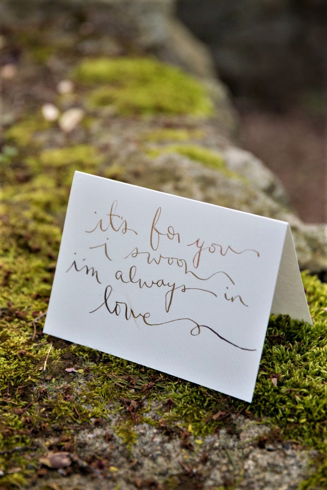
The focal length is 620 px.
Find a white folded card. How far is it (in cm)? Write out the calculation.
Pixel: (173, 281)
Opposite edges: (61, 248), (310, 321)
Span in the image = sqrt((310 - 61)**2 + (321 - 248)**2) = 259 px
Physical span ~ 16.1 cm
Depth = focal length * physical span / span in the image = 620 * 16.1 / 259 = 38.5 cm
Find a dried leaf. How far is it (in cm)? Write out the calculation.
Pixel: (56, 460)
Opposite edges: (39, 460), (71, 459)
Span in the image = sqrt((71 - 39)**2 + (460 - 459)**2) = 32 px
Physical span ~ 1.8 cm
Depth = focal length * physical span / span in the image = 620 * 1.8 / 32 = 34.9 cm
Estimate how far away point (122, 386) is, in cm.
37.6
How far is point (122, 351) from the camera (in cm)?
39.0
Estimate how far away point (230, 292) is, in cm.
37.2
